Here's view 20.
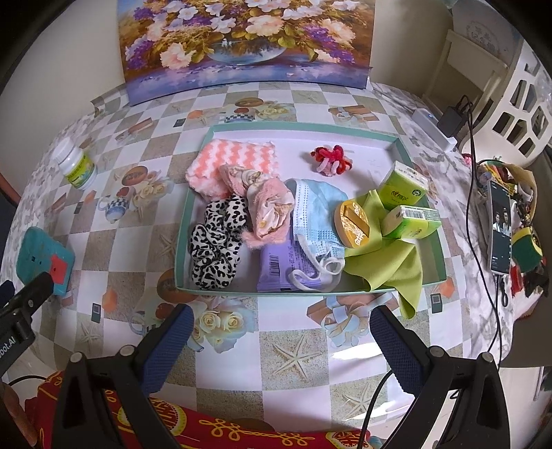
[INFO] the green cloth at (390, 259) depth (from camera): 18.6 cm
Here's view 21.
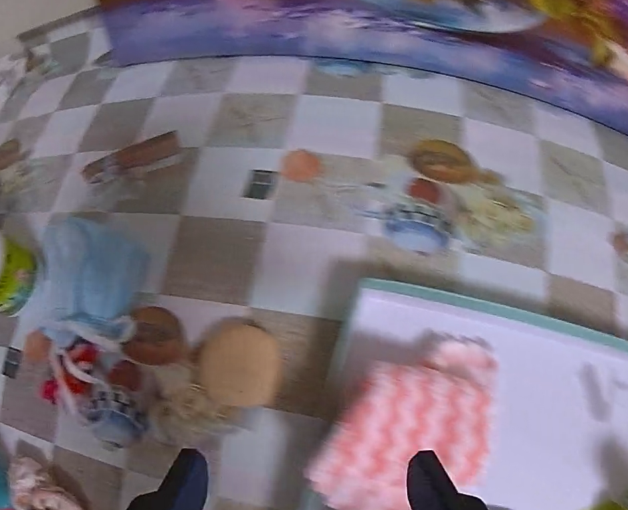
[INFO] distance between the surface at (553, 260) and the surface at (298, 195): 19.0 cm
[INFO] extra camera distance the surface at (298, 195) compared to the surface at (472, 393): 8.8 cm
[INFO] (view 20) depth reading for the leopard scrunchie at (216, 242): 20.1 cm
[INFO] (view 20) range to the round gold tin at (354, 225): 20.4 cm
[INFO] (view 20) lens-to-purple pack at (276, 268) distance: 19.5 cm
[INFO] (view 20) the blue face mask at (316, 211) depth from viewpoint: 21.4 cm
